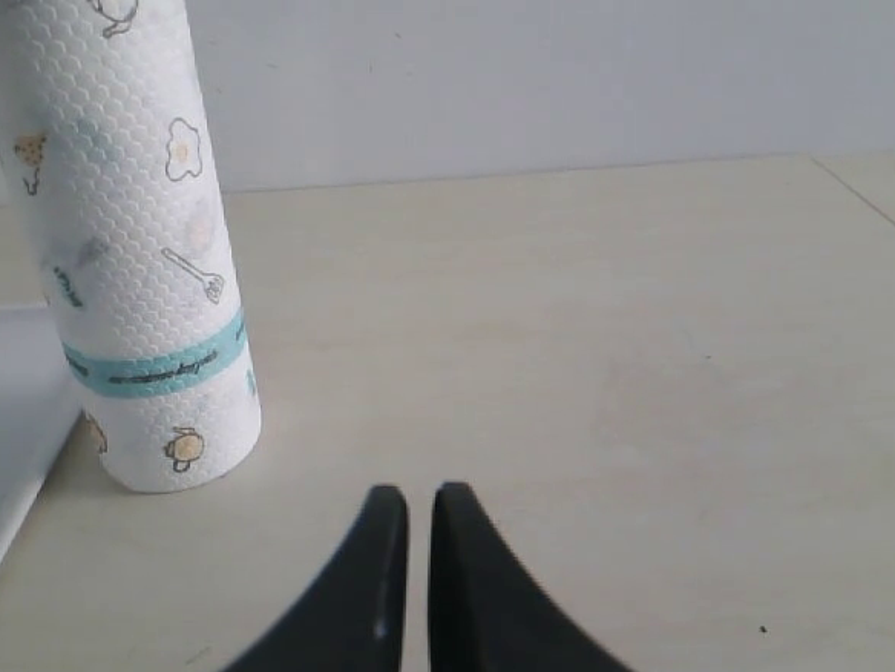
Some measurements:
Q1. How far in front of the end effector tip, along its axis, is the paper towel roll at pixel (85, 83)?
A. 32.2 cm B. 18.4 cm
A1. B

Q2. Left/right offset of the paper towel roll with respect to the end effector?
A. left: 11.8 cm B. right: 11.8 cm
A2. A

Q3. Gripper frame: the paper towel roll's up/down offset from the tool axis?
A. up: 6.1 cm B. down: 6.1 cm
A3. A

